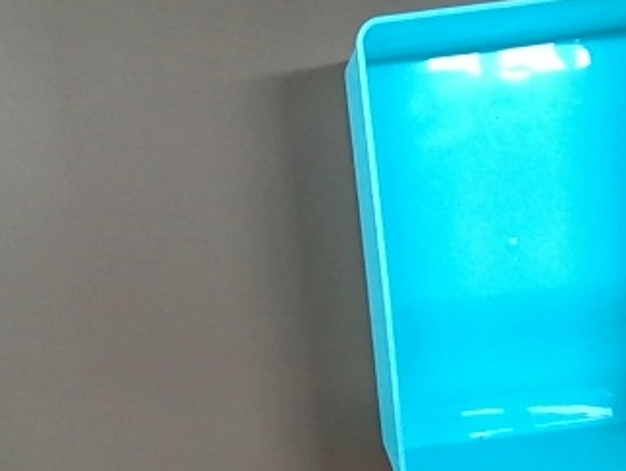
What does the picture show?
Part of an empty, shiny bright blue plastic bin on a plain brownish-grey surface.
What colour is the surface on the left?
Brownish grey.
Compared with the blue bin at (382, 279), is the point at (364, 335) closer to the camera?
nope
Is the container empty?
Yes, it looks empty.
Depth to the point at (504, 181), please. I need it in m. Roughly is fine. Number only.
0.59
